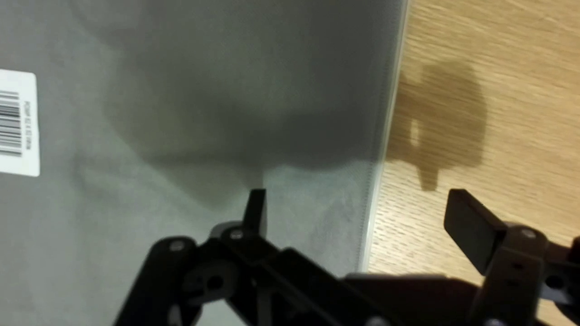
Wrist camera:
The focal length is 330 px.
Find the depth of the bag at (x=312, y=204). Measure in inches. 7.3 inches
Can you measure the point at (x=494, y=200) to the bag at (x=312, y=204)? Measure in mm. 101 millimetres
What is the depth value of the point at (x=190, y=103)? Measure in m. 0.172 metres
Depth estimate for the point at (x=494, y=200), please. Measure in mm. 186 millimetres
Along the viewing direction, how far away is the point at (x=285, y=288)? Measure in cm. 8.4 centimetres
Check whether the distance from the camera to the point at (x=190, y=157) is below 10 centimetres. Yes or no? no
